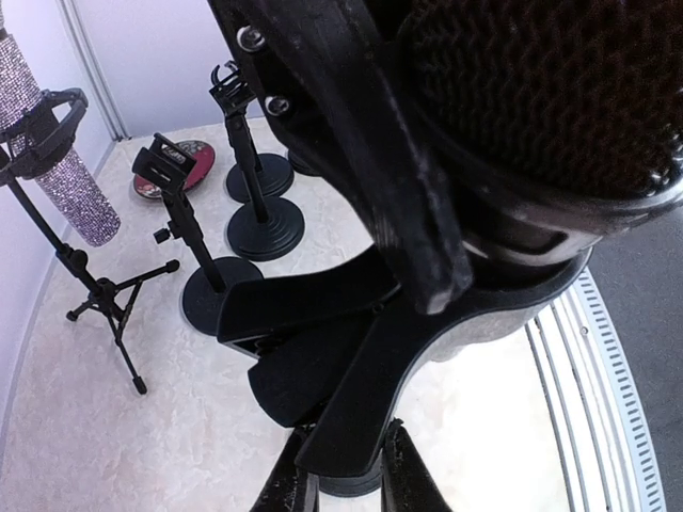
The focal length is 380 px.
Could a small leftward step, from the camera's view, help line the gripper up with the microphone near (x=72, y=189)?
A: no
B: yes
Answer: B
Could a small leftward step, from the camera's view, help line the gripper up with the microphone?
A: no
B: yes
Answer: B
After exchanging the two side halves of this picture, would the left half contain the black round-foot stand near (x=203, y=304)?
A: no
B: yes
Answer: A
